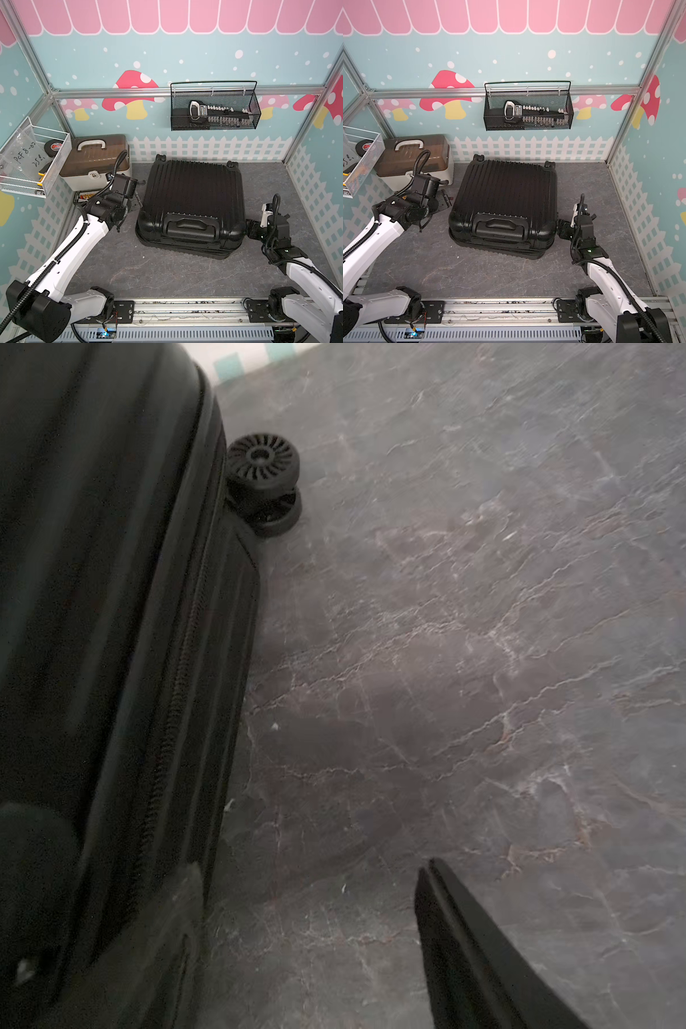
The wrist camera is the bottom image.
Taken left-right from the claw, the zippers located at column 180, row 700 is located 2 in to the left.
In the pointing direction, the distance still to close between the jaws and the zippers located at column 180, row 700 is 3 in.
